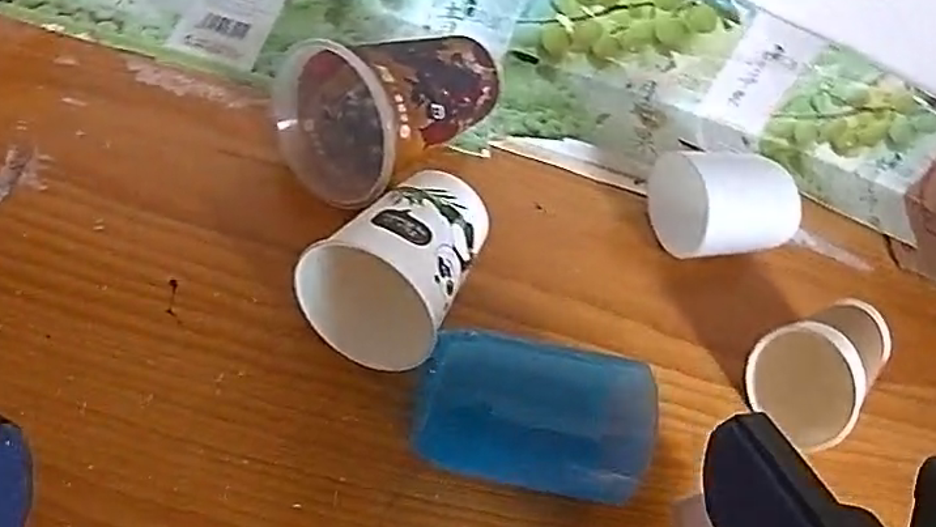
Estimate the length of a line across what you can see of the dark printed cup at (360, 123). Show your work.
Actual span ~ 11.9 cm
Edge pixels: (275, 127), (485, 118)
Apparent span = sqrt((485 - 275)**2 + (127 - 118)**2) = 210 px
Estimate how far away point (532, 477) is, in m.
0.327
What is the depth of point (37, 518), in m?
0.300
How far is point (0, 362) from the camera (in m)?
0.340
